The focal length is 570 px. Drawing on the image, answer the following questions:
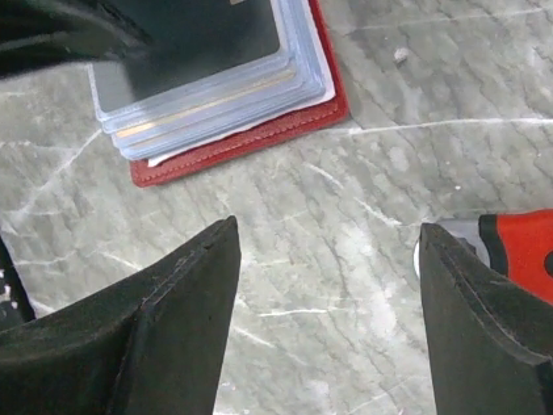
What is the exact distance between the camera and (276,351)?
259 mm

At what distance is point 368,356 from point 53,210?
0.552ft

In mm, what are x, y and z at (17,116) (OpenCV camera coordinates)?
(-126, -46, 294)

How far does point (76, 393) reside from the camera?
66 millimetres

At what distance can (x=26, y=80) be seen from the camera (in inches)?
11.33

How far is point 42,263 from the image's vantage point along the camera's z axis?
0.30m

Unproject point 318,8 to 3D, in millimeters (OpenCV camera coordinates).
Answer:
(17, -79, 220)

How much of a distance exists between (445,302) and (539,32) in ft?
0.45

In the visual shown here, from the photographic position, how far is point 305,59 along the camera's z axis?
0.681ft

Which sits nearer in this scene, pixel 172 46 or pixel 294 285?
pixel 172 46

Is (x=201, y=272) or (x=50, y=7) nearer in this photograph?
(x=201, y=272)

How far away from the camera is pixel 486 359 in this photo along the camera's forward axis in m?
0.07

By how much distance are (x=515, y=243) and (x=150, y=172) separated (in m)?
0.15

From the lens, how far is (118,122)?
24.2 centimetres

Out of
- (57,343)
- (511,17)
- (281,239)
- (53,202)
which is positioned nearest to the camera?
(57,343)

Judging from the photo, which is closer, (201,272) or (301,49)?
(201,272)

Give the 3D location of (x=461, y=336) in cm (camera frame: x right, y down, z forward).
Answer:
(2.9, 2.0, 8.9)

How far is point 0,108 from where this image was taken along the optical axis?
298 millimetres

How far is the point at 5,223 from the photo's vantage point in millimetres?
309

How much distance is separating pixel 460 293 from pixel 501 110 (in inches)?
5.23

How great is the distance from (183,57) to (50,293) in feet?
0.49

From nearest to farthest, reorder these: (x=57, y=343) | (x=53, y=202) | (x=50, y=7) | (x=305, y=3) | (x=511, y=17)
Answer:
(x=57, y=343) < (x=50, y=7) < (x=511, y=17) < (x=305, y=3) < (x=53, y=202)

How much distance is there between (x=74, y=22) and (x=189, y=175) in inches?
3.51
